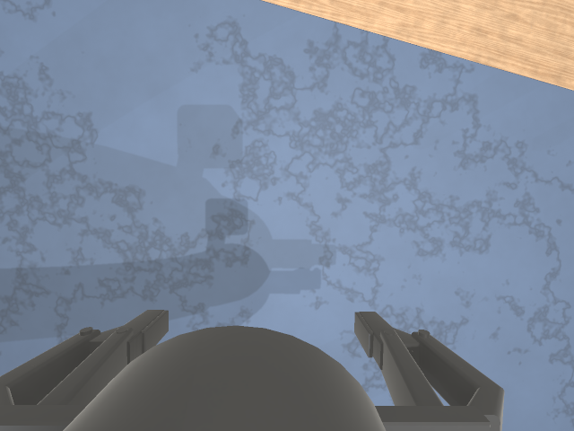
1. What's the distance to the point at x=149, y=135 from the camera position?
27.4 centimeters
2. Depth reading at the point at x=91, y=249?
28.1 centimeters
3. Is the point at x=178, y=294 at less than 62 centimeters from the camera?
yes
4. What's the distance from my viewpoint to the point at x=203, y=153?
27.6 centimeters
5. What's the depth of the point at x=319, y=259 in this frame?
28.7 centimeters
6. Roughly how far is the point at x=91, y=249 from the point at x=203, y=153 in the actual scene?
16.3 centimeters
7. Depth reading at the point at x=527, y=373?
30.3 centimeters
